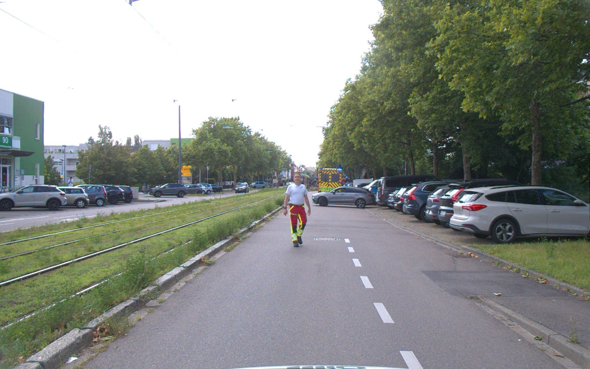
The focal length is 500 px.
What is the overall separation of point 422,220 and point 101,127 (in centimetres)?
4979

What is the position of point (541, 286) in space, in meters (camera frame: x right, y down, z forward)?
(3.75, 1.55, 7.70)

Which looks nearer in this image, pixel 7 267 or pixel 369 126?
pixel 7 267

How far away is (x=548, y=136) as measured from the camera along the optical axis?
3618 cm

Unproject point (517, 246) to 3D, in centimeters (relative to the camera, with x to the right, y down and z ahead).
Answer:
(499, 141, 1136)

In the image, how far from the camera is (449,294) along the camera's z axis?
23.3 ft

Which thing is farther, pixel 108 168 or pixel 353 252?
pixel 108 168

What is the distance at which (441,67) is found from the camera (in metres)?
15.2

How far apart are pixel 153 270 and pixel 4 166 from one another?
147 ft

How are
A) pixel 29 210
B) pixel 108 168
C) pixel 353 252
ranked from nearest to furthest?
pixel 353 252, pixel 29 210, pixel 108 168

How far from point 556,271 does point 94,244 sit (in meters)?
10.3

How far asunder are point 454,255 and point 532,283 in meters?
3.18

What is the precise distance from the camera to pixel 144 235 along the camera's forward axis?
47.7ft

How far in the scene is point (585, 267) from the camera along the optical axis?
801cm

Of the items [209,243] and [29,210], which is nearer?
[209,243]

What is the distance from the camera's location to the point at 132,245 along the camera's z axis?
1200cm

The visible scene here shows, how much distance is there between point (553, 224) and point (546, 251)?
3.66 m

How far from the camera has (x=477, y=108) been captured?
16334mm

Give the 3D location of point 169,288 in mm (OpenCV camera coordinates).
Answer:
(-1841, 1442, 7028)

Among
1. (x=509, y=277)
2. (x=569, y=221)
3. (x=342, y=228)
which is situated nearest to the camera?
(x=509, y=277)

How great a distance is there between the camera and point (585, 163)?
43.7 meters

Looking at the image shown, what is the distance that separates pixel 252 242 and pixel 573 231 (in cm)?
854

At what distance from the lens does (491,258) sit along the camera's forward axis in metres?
10.5
